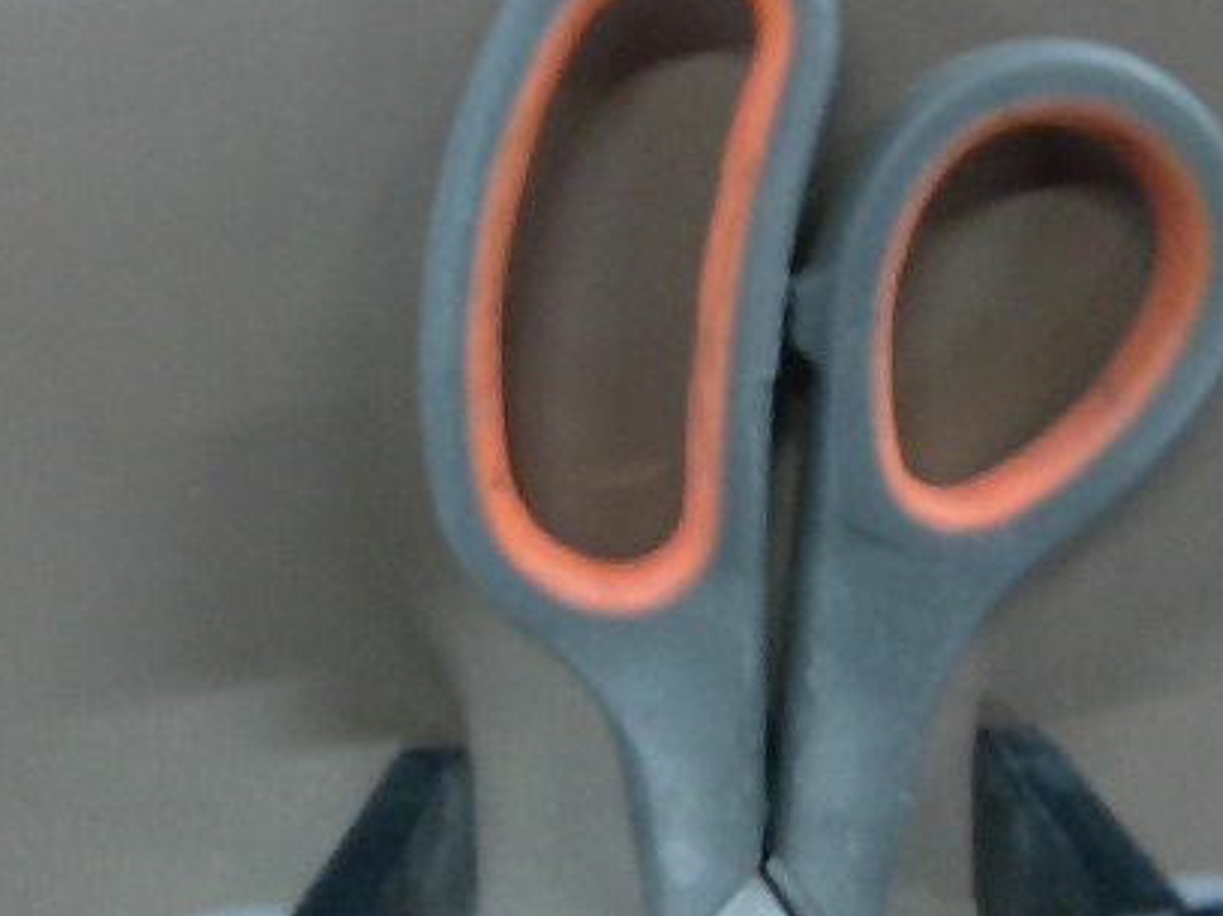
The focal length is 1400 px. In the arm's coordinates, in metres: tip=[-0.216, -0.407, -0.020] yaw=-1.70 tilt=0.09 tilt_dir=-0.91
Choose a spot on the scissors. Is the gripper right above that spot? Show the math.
Scissors: at (767, 851)
Going straight down, the gripper lands at: (719, 803)
Offset right in the picture ≈ 0.003 m
Offset up in the picture ≈ 0.002 m
Picture right, in the arm's axes = (cos(yaw), sin(yaw)) = (cos(-1.70), sin(-1.70)) = (-0.129, -0.992)
Picture up, in the arm's axes = (-sin(yaw), cos(yaw)) = (0.992, -0.129)
Move = offset right × picture right + offset up × picture up = 0.003 × (-0.129, -0.992) + 0.002 × (0.992, -0.129) = (0.002, -0.003) m
Goal = tip + move = (-0.216, -0.407) + (0.002, -0.003) = (-0.214, -0.410) m
Distance to move = √(0.002² + (-0.003)²) = 0.004 m
Lined up (within 0.02 m)? 0.004 < 0.02, so yes
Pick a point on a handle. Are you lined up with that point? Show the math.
Handle: at (659, 629)
Going straight down, the gripper lands at: (719, 803)
Offset right in the picture ≈ -0.008 m
Offset up in the picture ≈ 0.028 m
Picture right, in the arm's axes = (cos(yaw), sin(yaw)) = (cos(-1.70), sin(-1.70)) = (-0.129, -0.992)
Picture up, in the arm's axes = (-sin(yaw), cos(yaw)) = (0.992, -0.129)
Move = offset right × picture right + offset up × picture up = -0.008 × (-0.129, -0.992) + 0.028 × (0.992, -0.129) = (0.029, 0.004) m
Goal = tip + move = (-0.216, -0.407) + (0.029, 0.004) = (-0.187, -0.403) m
Distance to move = √(0.029² + 0.004²) = 0.029 m
Lined up (within 0.02 m)? 0.029 ≥ 0.02, so no
